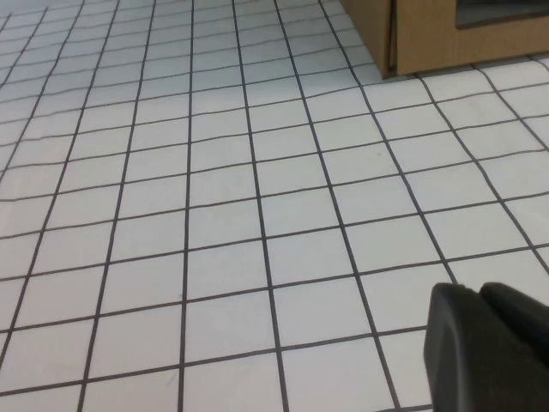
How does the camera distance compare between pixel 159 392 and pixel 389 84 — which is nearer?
pixel 159 392

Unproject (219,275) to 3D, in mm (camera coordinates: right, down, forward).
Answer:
(-29, 36, 296)

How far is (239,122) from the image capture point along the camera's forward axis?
41.2cm

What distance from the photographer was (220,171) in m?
0.369

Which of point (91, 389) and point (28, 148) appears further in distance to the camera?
point (28, 148)

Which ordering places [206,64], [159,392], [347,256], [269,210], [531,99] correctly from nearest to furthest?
[159,392]
[347,256]
[269,210]
[531,99]
[206,64]

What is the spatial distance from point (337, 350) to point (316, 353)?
1.0cm

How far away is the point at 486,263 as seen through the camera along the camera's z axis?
28.0cm

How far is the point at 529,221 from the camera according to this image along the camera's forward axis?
0.981 feet

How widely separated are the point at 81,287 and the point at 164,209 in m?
0.073

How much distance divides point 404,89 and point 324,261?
19.3 cm

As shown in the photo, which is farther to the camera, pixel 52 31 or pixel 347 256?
pixel 52 31

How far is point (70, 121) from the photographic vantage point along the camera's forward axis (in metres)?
0.443

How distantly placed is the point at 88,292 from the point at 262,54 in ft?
0.963

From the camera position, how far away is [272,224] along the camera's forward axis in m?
0.322

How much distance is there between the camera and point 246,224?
12.78 inches

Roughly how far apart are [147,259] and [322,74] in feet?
0.780

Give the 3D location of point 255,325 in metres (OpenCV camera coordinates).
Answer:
(-0.007, 0.058, 0.268)

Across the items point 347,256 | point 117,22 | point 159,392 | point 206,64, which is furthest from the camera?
point 117,22

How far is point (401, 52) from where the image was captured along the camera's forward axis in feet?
1.340

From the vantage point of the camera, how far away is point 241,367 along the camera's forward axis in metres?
0.251

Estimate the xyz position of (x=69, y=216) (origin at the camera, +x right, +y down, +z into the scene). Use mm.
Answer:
(-134, 2, 351)

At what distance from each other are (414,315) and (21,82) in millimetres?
437
